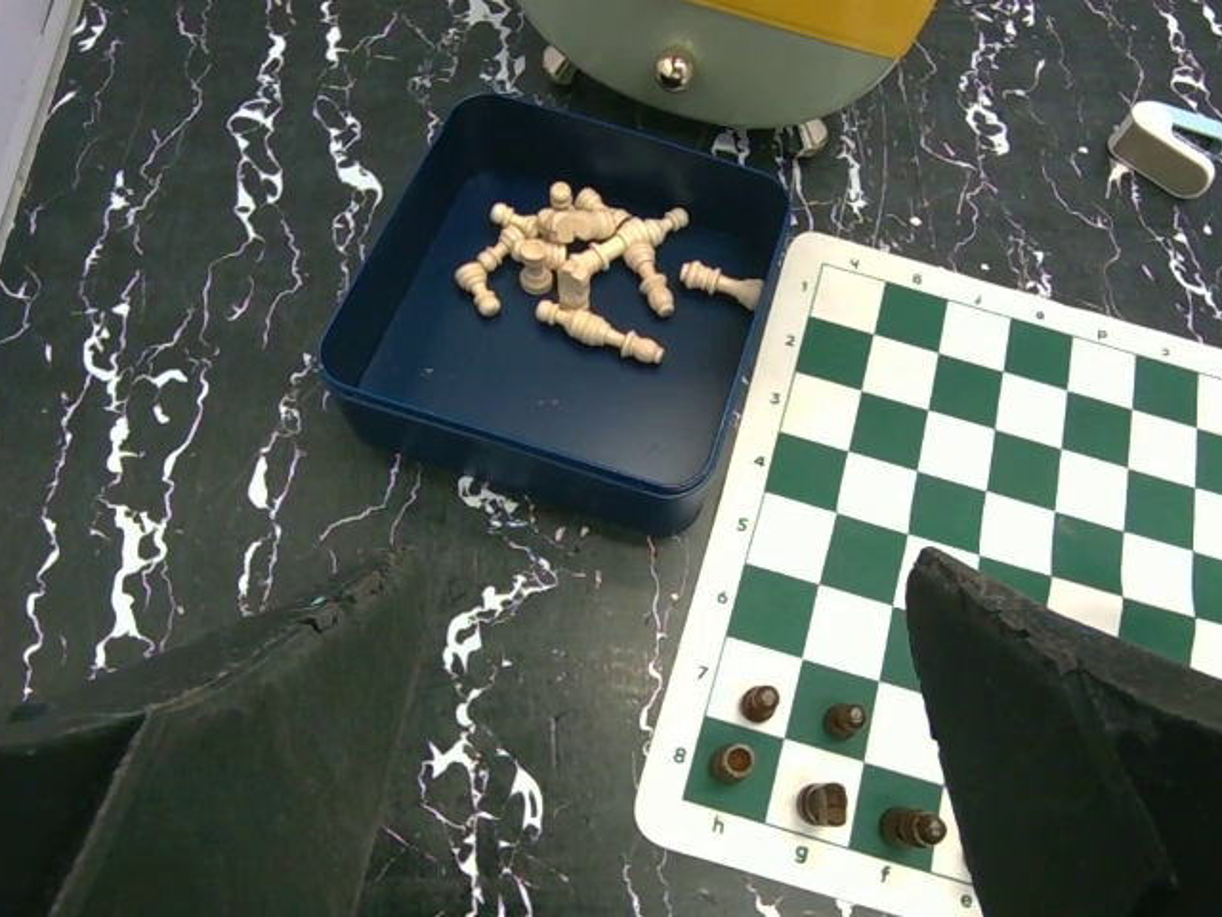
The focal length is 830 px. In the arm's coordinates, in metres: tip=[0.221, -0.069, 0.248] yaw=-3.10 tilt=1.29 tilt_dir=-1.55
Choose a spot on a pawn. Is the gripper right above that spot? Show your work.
Pawn: pixel (470, 276)
Where the gripper would land: (621, 718)
Error right in the picture: about -0.086 m
Error up in the picture: about 0.218 m
Picture right, in the arm's axes = (cos(yaw), sin(yaw)) = (cos(-3.10), sin(-3.10)) = (-0.999, -0.042)
Picture up, in the arm's axes = (-sin(yaw), cos(yaw)) = (0.042, -0.999)
Move = error right * picture right + error up * picture up = -0.086 * (-0.999, -0.042) + 0.218 * (0.042, -0.999) = (0.095, -0.214) m
Target = tip + move = (0.221, -0.069) + (0.095, -0.214) = (0.316, -0.283) m
Distance to move = sqrt(0.095^2 + (-0.214)^2) = 0.234 m
Lined up (within 0.02 m)? 0.234 >= 0.02, so no
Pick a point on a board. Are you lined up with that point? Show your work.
Board: pixel (1112, 459)
Where the gripper would land: (621, 718)
Error right in the picture: about 0.256 m
Error up in the picture: about 0.135 m
Picture right, in the arm's axes = (cos(yaw), sin(yaw)) = (cos(-3.10), sin(-3.10)) = (-0.999, -0.042)
Picture up, in the arm's axes = (-sin(yaw), cos(yaw)) = (0.042, -0.999)
Move = error right * picture right + error up * picture up = 0.256 * (-0.999, -0.042) + 0.135 * (0.042, -0.999) = (-0.250, -0.146) m
Target = tip + move = (0.221, -0.069) + (-0.250, -0.146) = (-0.029, -0.215) m
Distance to move = sqrt((-0.250)^2 + (-0.146)^2) = 0.290 m
Lined up (within 0.02 m)? 0.290 >= 0.02, so no
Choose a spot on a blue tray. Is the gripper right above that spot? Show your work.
Blue tray: pixel (516, 405)
Where the gripper would land: (621, 718)
Error right in the picture: about -0.058 m
Error up in the picture: about 0.151 m
Picture right, in the arm's axes = (cos(yaw), sin(yaw)) = (cos(-3.10), sin(-3.10)) = (-0.999, -0.042)
Picture up, in the arm's axes = (-sin(yaw), cos(yaw)) = (0.042, -0.999)
Move = error right * picture right + error up * picture up = -0.058 * (-0.999, -0.042) + 0.151 * (0.042, -0.999) = (0.064, -0.148) m
Target = tip + move = (0.221, -0.069) + (0.064, -0.148) = (0.285, -0.217) m
Distance to move = sqrt(0.064^2 + (-0.148)^2) = 0.161 m
Lined up (within 0.02 m)? 0.161 >= 0.02, so no
